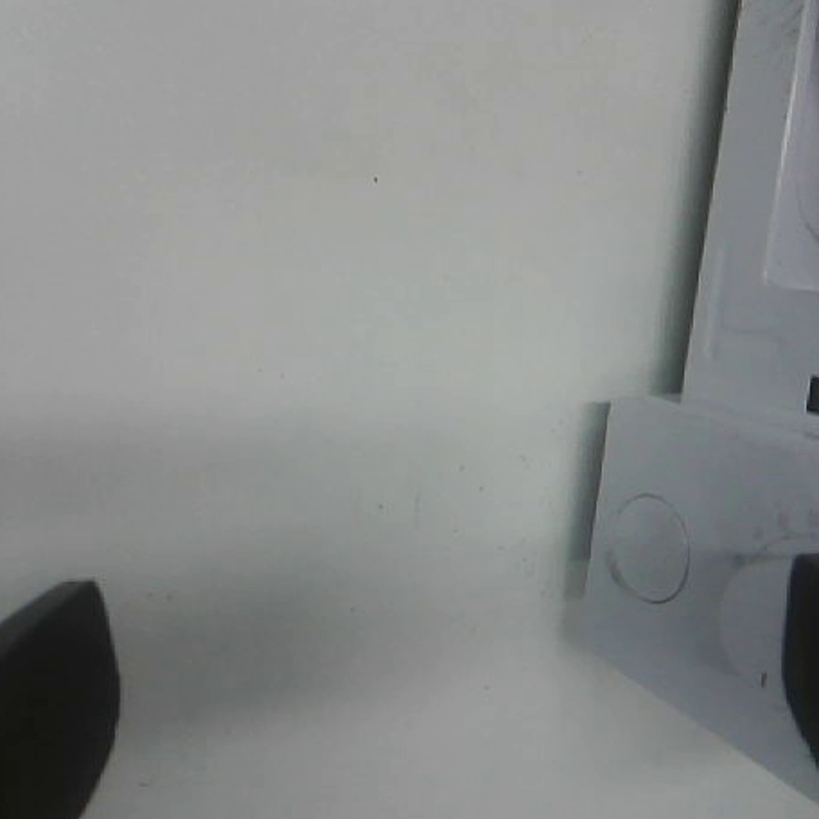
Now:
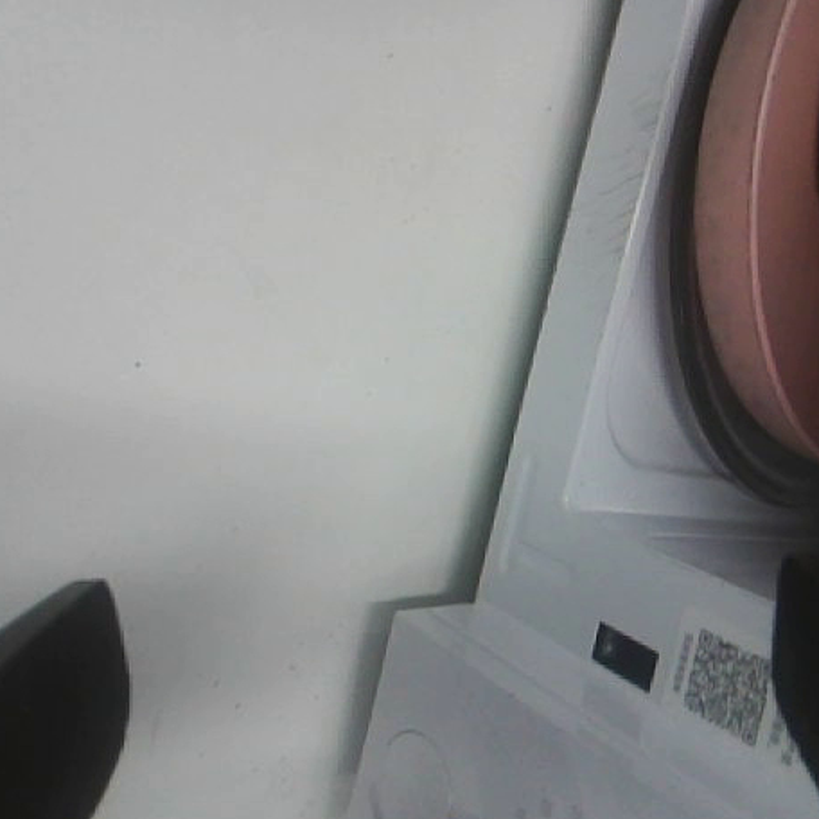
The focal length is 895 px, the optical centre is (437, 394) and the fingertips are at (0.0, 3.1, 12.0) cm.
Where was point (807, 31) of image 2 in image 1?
out of view
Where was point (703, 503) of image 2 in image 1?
out of view
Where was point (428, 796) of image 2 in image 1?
[663, 545]
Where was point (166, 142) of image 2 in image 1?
out of view
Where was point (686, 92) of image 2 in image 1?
out of view
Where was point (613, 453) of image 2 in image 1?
[807, 236]
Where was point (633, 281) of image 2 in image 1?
[810, 63]
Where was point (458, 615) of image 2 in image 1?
[670, 399]
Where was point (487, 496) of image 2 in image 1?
[682, 304]
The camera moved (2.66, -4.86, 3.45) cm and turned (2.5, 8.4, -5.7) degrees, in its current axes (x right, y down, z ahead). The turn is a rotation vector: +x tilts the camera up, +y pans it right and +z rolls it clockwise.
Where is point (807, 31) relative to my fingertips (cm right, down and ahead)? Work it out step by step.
In image 1: out of view, so can't triangulate
Estimated depth: about 29.4 cm
Right of the camera: about 12.0 cm
Down from the camera: about -11.8 cm
Offset = (right, down, depth) - fingertips = (12.0, -11.8, 29.4) - (0.0, 3.1, 12.0) = (12.0, -14.9, 17.4) cm
Is that point where the fingertips would close? no
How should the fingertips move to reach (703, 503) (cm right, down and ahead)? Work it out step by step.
In image 1: out of view, so can't triangulate
Estimated depth: about 32.1 cm
Right of the camera = (x - centre x) * depth / focal length = (703 - 437) * 32.1 / 895 = 9.5 cm
Down from the camera = (y - centre y) * depth / focal length = (503 - 394) * 32.1 / 895 = 3.9 cm
Offset = (right, down, depth) - fingertips = (9.5, 3.9, 32.1) - (0.0, 3.1, 12.0) = (9.5, 0.8, 20.1) cm
Is that point where the fingertips would close? no
